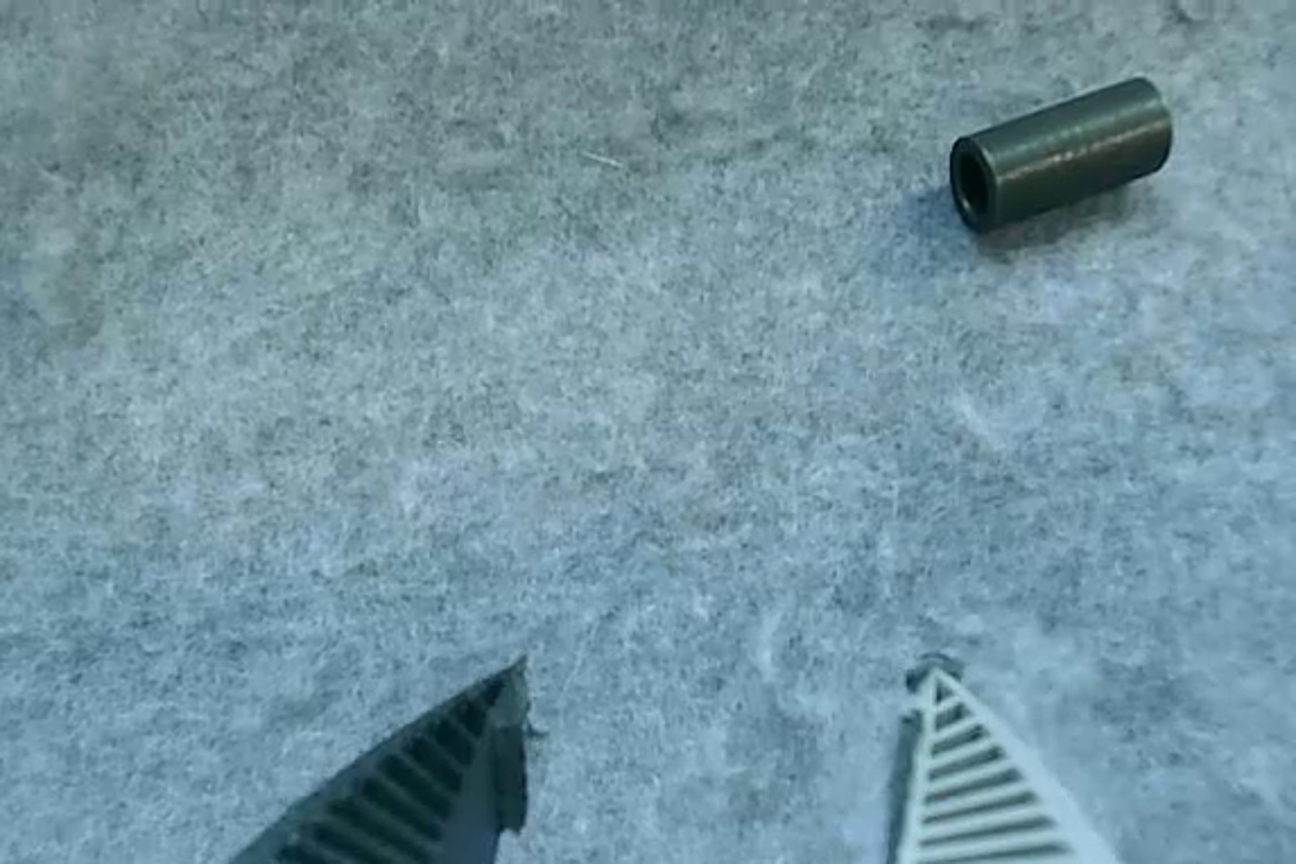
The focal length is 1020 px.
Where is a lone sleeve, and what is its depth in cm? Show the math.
Location: (1059, 152)
Edges: (1045, 109), (1077, 199)
Apparent span = √((1077 − 1045)² + (199 − 109)²) = 96 px
Actual span ≈ 1.7 cm
Distance = focal length × actual span / apparent span = 1020 × 1.7 / 96 = 18.1 cm
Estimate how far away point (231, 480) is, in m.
0.20
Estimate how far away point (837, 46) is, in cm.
20.9
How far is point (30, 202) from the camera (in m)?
0.22
